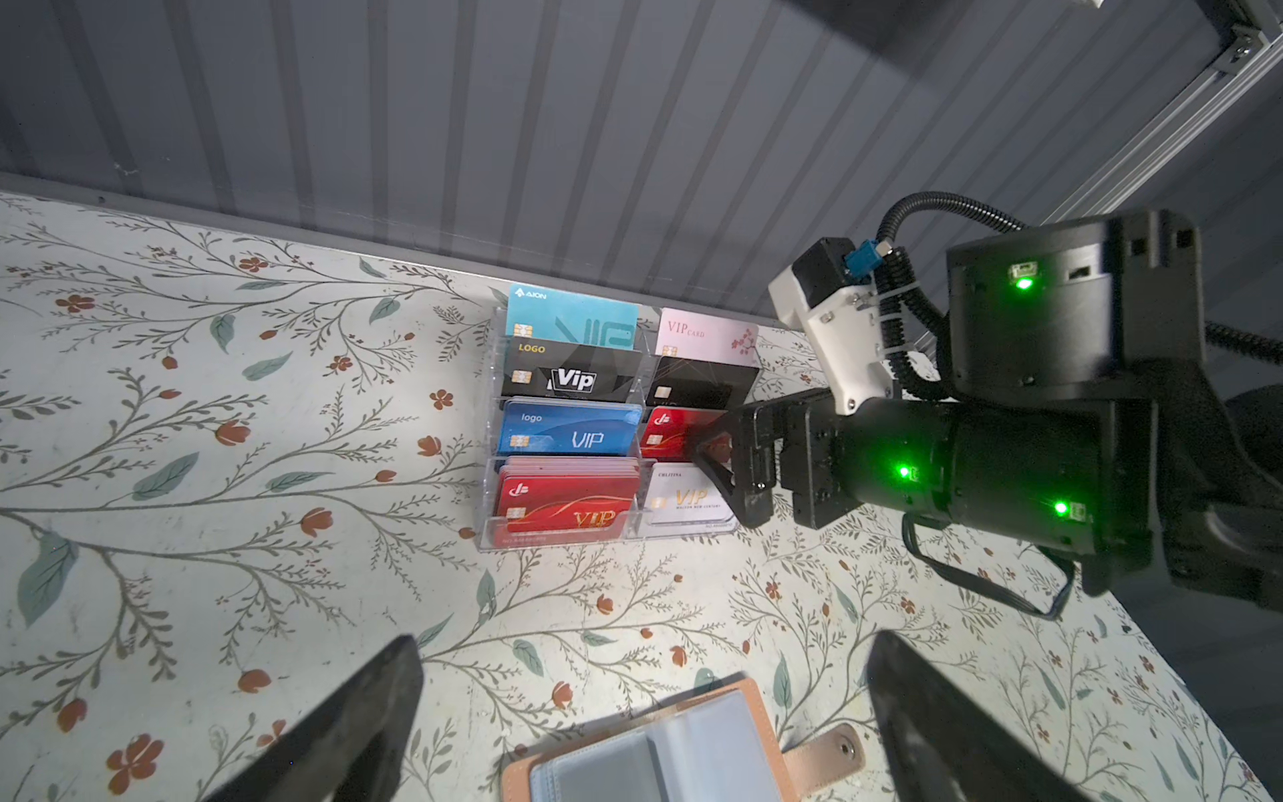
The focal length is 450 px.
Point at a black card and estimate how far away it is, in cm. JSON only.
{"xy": [550, 369], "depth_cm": 28.0}
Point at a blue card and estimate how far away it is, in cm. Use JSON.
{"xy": [558, 315], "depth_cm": 28.5}
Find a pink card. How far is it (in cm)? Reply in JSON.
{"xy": [705, 338], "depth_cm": 33.1}
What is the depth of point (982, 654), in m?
0.388
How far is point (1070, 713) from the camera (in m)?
0.385
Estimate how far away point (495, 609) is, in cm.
26.4
